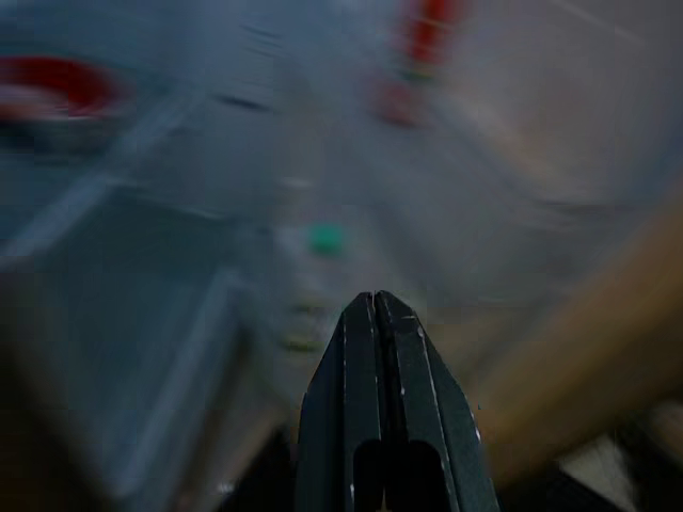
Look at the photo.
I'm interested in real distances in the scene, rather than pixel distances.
The spot at pixel x=449, y=419 and the spot at pixel x=404, y=376 are 1.0 cm apart.
The spot at pixel x=359, y=441 and the spot at pixel x=443, y=451 are 1.3 cm apart.
From the lens, the spot at pixel x=446, y=494 is about 6.2 cm away.
From the viewpoint of this photo, the spot at pixel x=449, y=419 is 7.0 cm away.
